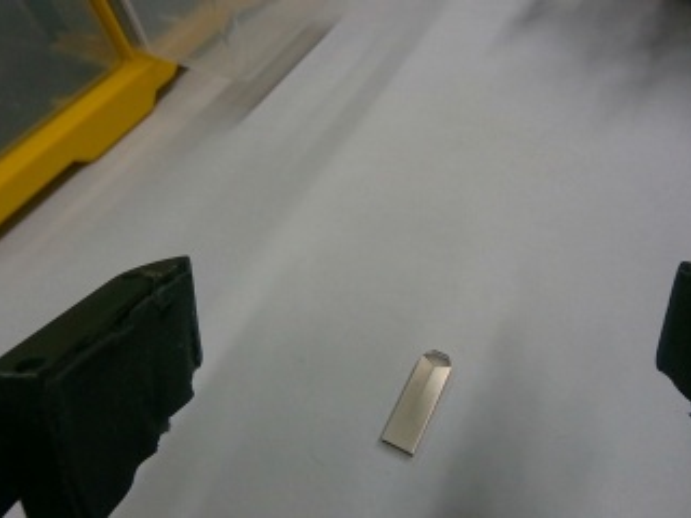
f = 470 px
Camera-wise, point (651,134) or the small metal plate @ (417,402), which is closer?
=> The small metal plate @ (417,402)
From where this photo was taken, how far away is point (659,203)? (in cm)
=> About 20.4 cm
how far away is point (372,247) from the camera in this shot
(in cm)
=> About 20.9 cm
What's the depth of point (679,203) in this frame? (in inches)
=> About 8.0 in
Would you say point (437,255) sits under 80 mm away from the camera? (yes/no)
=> No
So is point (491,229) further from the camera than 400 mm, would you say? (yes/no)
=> No
